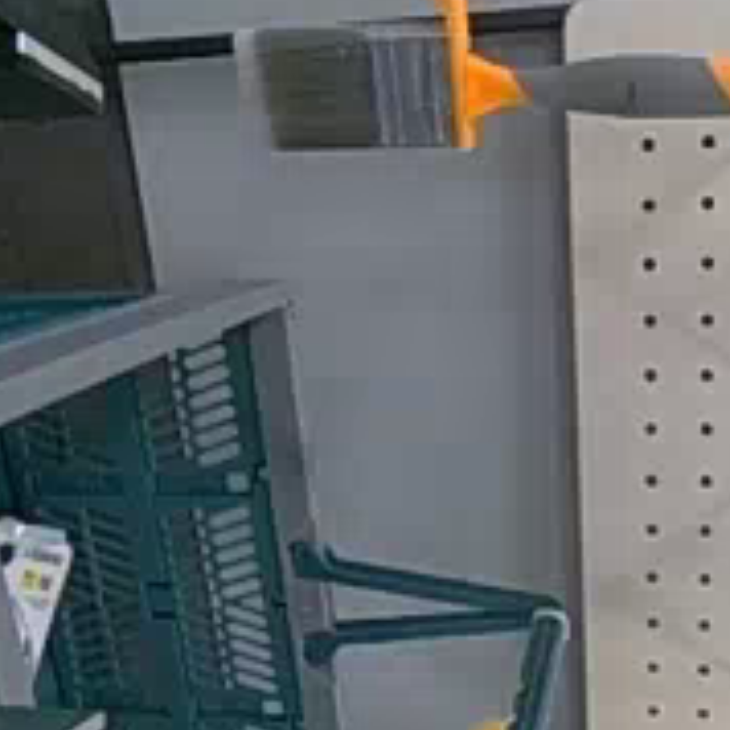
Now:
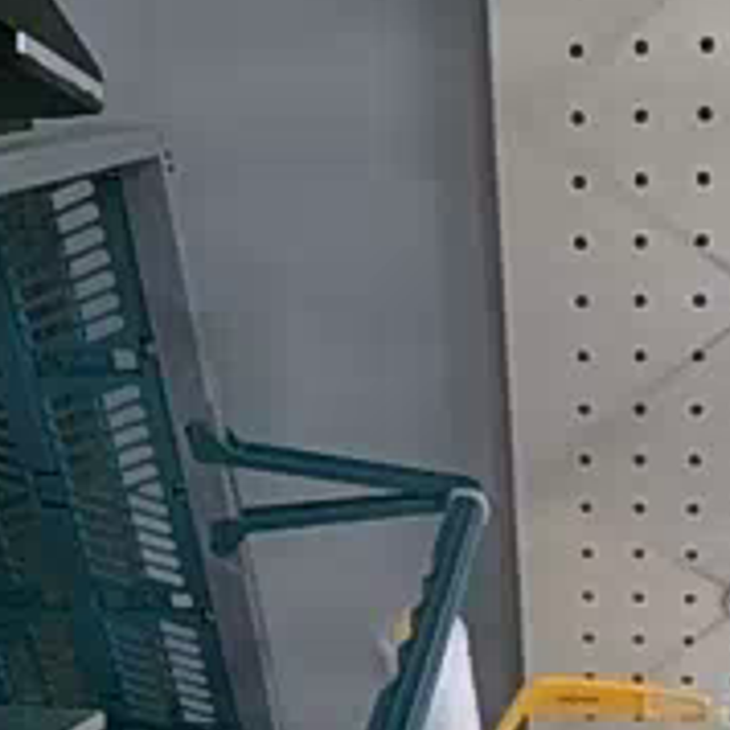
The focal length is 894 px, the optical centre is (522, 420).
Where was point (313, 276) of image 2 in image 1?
[399, 401]
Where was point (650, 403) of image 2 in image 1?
[715, 526]
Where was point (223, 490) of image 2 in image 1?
[320, 604]
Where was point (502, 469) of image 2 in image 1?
[572, 585]
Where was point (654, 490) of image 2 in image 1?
[718, 608]
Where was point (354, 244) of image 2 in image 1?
[438, 372]
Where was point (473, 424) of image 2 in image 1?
[544, 541]
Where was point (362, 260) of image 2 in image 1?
[445, 387]
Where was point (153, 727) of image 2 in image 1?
out of view
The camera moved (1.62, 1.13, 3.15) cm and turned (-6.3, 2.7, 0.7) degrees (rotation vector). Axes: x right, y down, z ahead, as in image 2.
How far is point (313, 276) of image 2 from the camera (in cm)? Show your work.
Same point in image 1: (399, 401)
Lens distortion: small
Without the rotation = (399, 401) rotated by (6.3, -2.7, -0.7) degrees = (354, 303)
Parallax in x = 354 - 313 = 41 px
Pixels from centre = 354 - 522 = -168 px
Depth = (focal length * move right - pixels from centre * move ahead) / parallax = (894 * 1.62 - (-168) * 3.15) / 41 = (1448.28 - (-529.2)) / 41 = 1977.48 / 41 = 48.2 cm
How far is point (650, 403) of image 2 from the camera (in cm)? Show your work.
Same point in image 1: (715, 526)
Lens distortion: small
Without the rotation = (715, 526) rotated by (6.3, -2.7, -0.7) degrees = (671, 425)
Parallax in y = 425 - 403 = 22 px
Pixels from centre = 425 - 420 = 5 px
Depth = (focal length * move down - pixels from centre * move ahead) / parallax = (894 * 1.13 - 5 * 3.15) / 22 = (1010.22 - 15.75) / 22 = 994.47 / 22 = 45.2 cm
